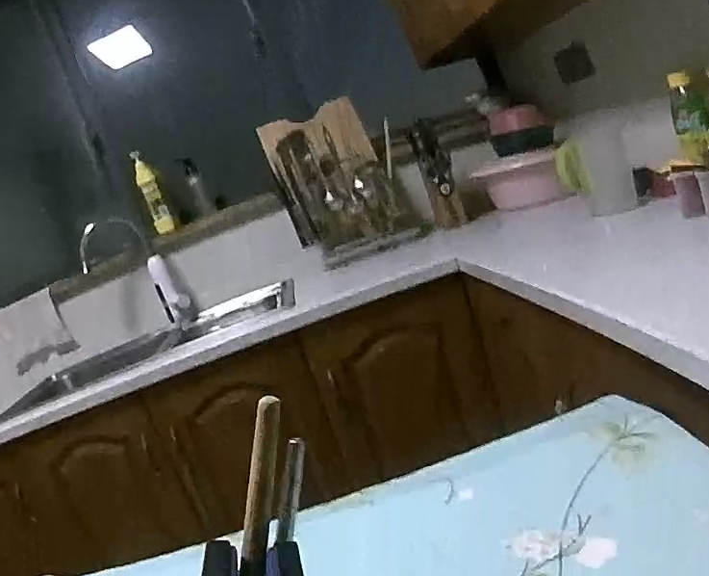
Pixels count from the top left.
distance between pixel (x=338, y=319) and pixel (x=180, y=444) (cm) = 43
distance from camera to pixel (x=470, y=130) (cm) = 167
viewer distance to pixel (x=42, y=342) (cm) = 164
